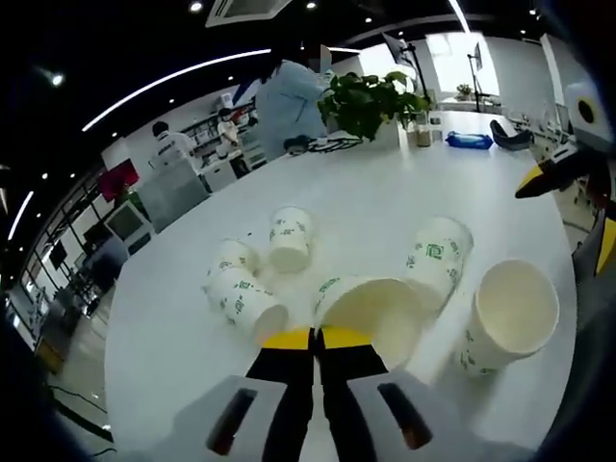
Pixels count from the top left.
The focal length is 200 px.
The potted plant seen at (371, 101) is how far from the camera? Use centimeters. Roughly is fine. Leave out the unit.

51

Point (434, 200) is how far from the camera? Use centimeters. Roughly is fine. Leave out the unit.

33

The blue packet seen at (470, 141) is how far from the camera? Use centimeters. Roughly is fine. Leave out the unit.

47

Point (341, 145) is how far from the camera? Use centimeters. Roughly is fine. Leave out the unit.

87

